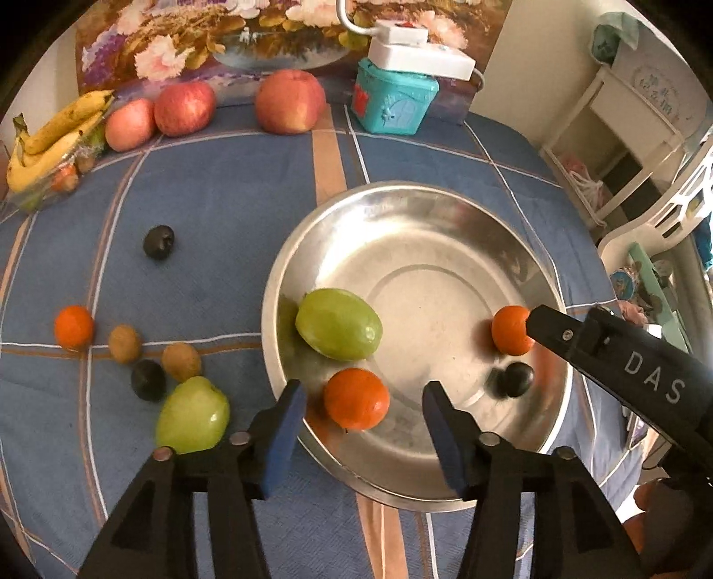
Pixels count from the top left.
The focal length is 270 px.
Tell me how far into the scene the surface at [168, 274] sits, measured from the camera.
Approx. 16 cm

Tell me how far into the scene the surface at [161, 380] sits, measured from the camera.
Approx. 13 cm

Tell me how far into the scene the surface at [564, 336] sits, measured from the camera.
Approx. 10 cm

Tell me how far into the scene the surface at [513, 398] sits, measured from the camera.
Approx. 18 cm

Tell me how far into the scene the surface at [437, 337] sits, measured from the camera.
Approx. 19 cm

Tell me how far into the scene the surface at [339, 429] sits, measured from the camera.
Approx. 14 cm

